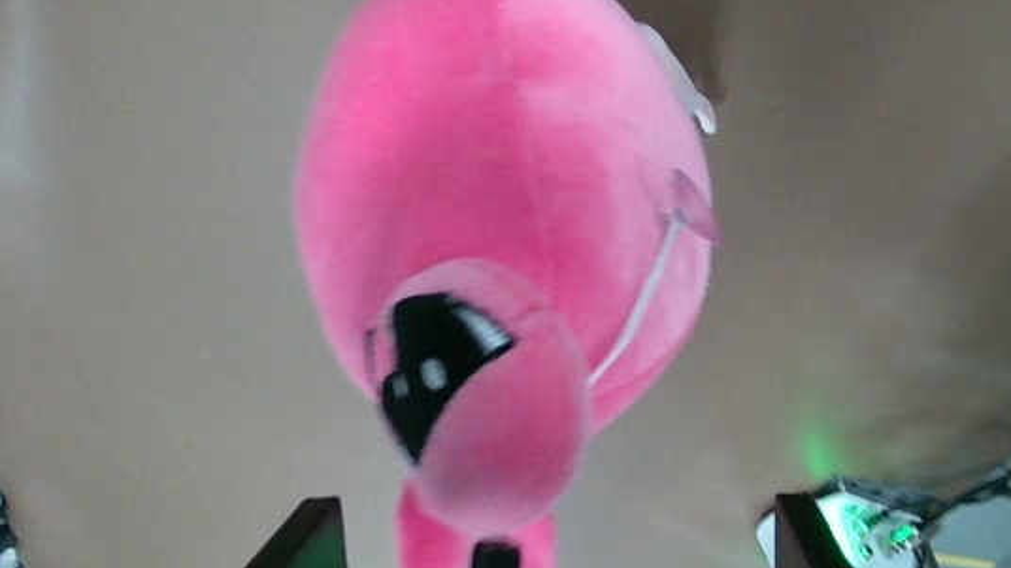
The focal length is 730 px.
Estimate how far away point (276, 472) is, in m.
0.895
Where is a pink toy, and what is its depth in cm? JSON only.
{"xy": [504, 176], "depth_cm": 26.3}
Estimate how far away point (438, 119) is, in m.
0.274
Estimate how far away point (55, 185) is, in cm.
61.1
